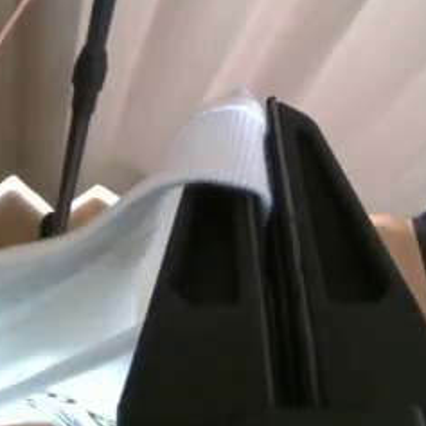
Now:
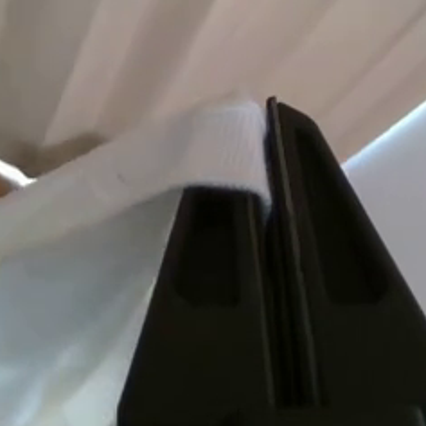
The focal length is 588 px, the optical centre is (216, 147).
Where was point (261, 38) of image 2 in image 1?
[372, 77]
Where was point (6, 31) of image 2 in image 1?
[138, 68]
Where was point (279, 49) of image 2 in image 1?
[388, 88]
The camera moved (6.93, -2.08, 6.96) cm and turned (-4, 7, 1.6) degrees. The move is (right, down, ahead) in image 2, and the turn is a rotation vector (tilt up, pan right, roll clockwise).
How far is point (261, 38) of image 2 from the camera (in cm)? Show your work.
In image 1: (372, 77)
Lens distortion: small
Without the rotation = (372, 77) rotated by (4, -7, -1.6) degrees = (296, 34)
Disparity in x = 296 - 261 = 35 px
Pixels from centre = 296 - 216 = 80 px
Depth = (focal length * move right - pixels from centre * move ahead) / disparity = (588 * 6.93 - 80 * 6.96) / 35 = (4074.84 - 556.8) / 35 = 3518.04 / 35 = 100.5 cm
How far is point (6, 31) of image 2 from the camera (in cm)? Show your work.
In image 1: (138, 68)
Lens distortion: small
Without the rotation = (138, 68) rotated by (4, -7, -1.6) degrees = (59, 27)
Disparity in x = 59 - 6 = 53 px
Pixels from centre = 59 - 216 = -157 px
Depth = (focal length * move right - pixels from centre * move ahead) / disparity = (588 * 6.93 - (-157) * 6.96) / 53 = (4074.84 - (-1092.72)) / 53 = 5167.56 / 53 = 97.5 cm
